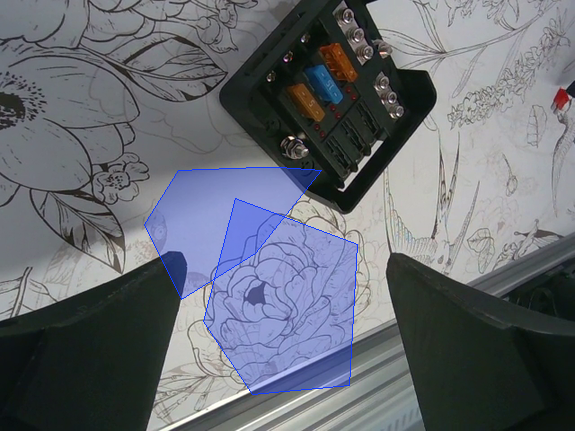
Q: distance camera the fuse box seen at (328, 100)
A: 6.4 inches
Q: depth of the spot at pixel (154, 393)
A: 4.7 inches
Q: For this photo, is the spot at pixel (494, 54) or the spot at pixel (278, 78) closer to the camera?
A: the spot at pixel (278, 78)
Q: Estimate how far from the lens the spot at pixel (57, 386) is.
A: 2.8 inches
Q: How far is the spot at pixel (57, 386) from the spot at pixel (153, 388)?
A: 2.1 inches
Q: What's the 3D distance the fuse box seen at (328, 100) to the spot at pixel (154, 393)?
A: 5.5 inches
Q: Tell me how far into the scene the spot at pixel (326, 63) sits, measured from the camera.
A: 6.4 inches
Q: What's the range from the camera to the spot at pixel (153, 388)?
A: 4.6 inches
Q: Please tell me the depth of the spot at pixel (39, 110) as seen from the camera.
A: 5.2 inches
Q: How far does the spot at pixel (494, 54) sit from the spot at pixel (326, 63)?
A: 7.1 inches
